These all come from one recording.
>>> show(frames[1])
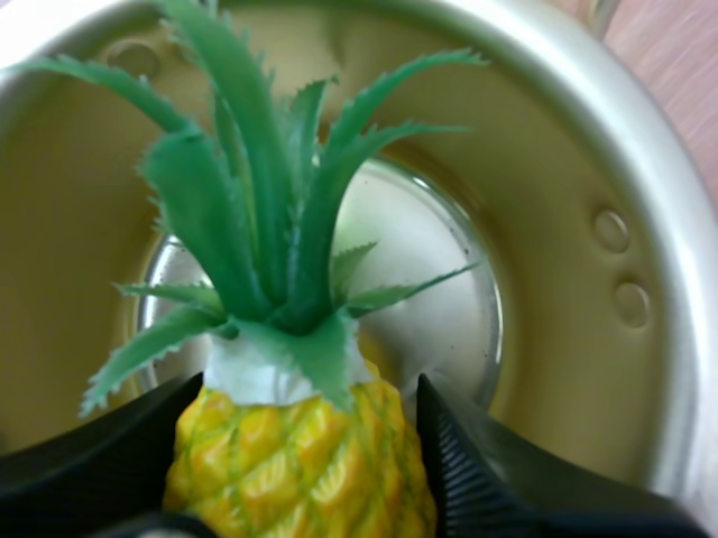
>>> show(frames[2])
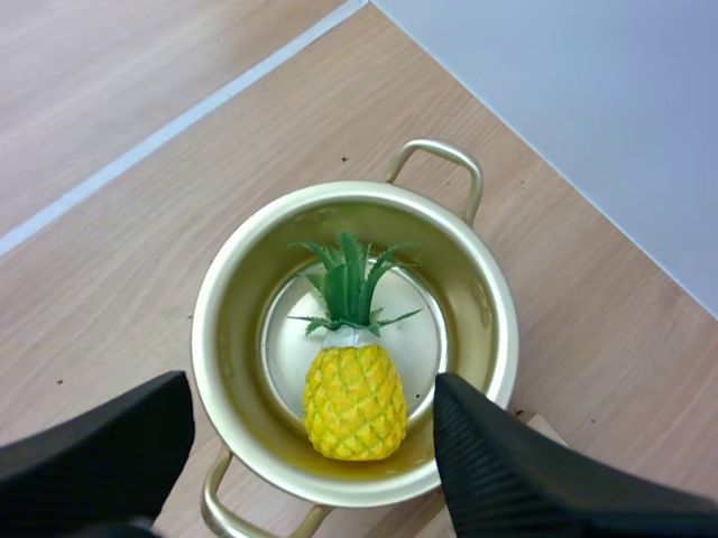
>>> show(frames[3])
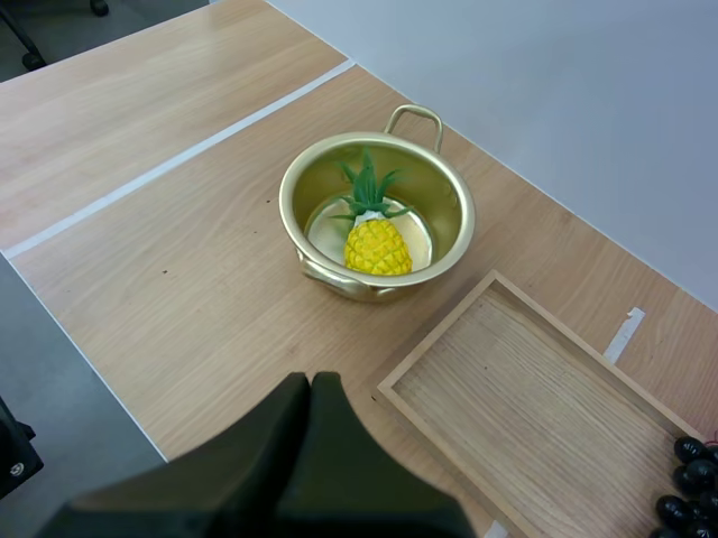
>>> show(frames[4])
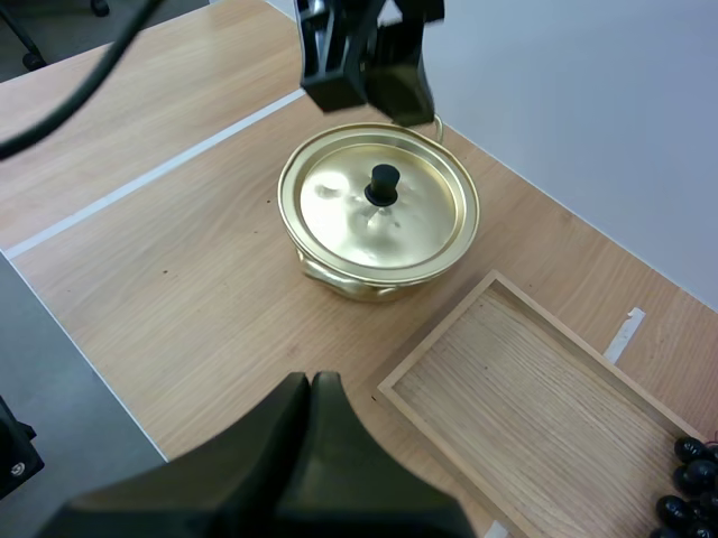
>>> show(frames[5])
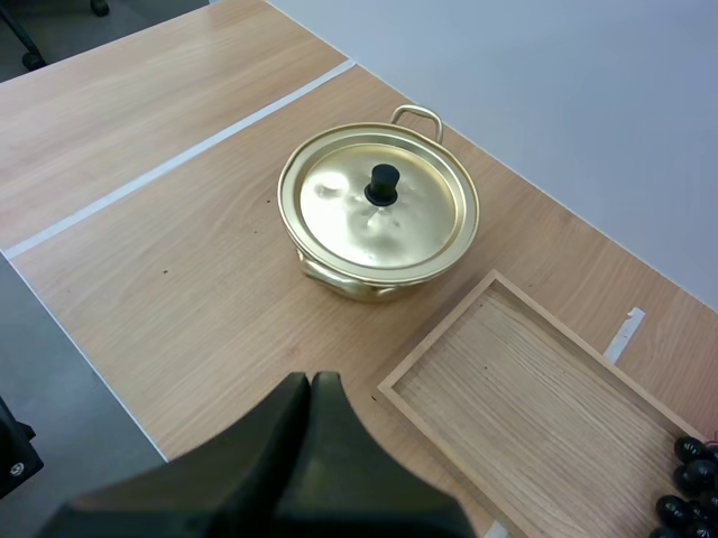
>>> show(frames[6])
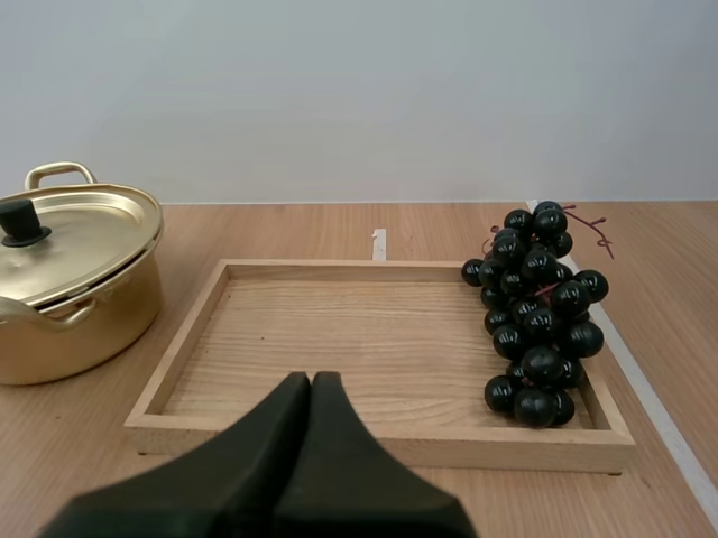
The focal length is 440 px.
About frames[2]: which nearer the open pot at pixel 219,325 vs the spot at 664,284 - the open pot at pixel 219,325
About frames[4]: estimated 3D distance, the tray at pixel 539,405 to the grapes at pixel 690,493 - 11.6 centimetres
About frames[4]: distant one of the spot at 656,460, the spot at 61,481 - the spot at 61,481
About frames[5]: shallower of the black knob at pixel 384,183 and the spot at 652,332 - the black knob at pixel 384,183
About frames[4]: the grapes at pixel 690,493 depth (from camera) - 31.7 centimetres
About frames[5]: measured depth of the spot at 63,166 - 43.7 centimetres
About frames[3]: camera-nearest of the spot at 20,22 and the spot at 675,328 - the spot at 675,328
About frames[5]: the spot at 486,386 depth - 36.0 centimetres
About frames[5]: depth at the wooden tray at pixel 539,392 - 36.1 centimetres
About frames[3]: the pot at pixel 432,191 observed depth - 41.7 centimetres
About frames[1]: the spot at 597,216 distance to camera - 8.8 centimetres
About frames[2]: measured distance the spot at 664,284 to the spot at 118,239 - 38.7 centimetres
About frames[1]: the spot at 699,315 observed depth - 7.3 centimetres
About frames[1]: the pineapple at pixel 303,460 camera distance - 7.3 centimetres
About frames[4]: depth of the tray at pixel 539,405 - 35.6 centimetres
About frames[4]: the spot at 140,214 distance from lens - 41.8 centimetres
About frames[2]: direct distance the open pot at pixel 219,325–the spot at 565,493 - 19.5 centimetres
